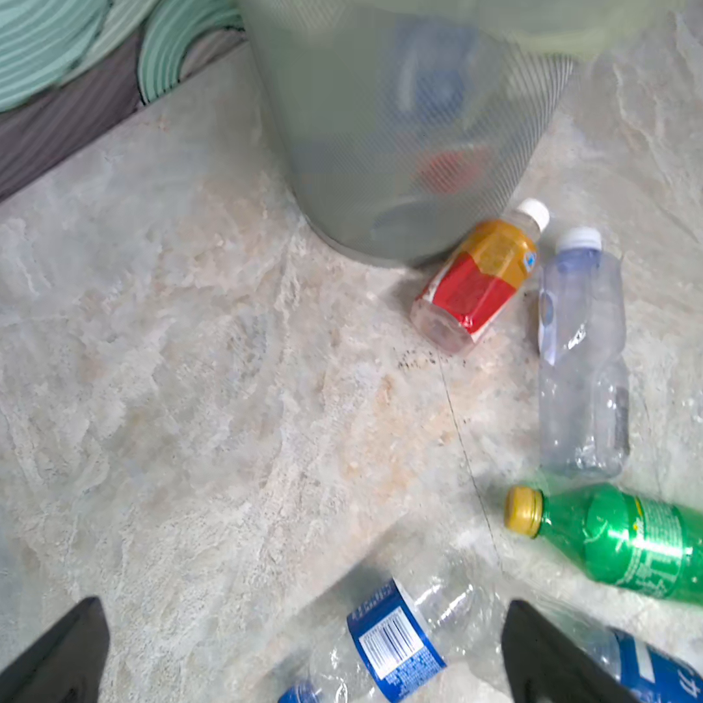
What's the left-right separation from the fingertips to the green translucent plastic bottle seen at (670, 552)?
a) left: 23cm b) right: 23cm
b

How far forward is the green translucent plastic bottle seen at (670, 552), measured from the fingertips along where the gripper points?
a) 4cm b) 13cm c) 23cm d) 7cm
b

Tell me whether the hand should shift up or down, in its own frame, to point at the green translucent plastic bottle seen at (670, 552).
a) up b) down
b

